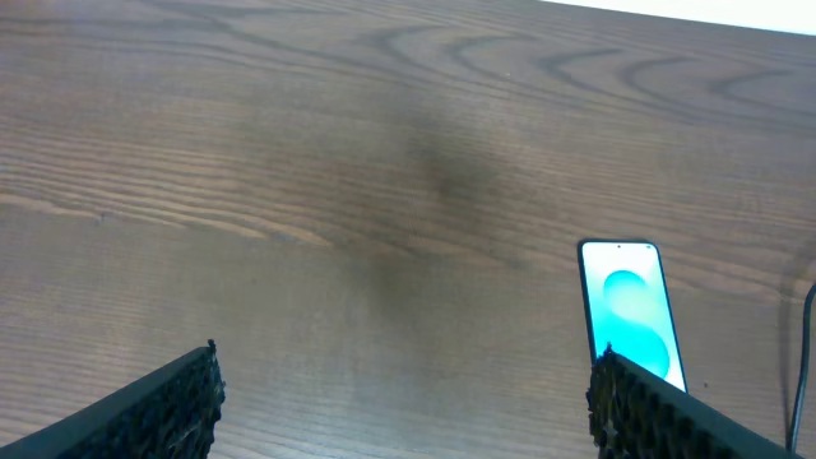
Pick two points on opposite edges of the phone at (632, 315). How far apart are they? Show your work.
Real size ≈ 7.7 cm
Endpoints: (587, 324), (669, 308)
Size in the image = sqrt((669 - 587)^2 + (324 - 308)^2) = 84 px
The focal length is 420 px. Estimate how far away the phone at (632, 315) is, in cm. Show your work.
Depth = focal length * real size / size in the image = 420 * 7.7 / 84 = 38.5 cm
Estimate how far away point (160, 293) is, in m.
0.358
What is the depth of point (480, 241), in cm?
39.0
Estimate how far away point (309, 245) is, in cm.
38.0
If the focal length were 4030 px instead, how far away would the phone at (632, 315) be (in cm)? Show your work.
Depth = focal length * real size / size in the image = 4030 * 7.7 / 84 = 369.4 cm
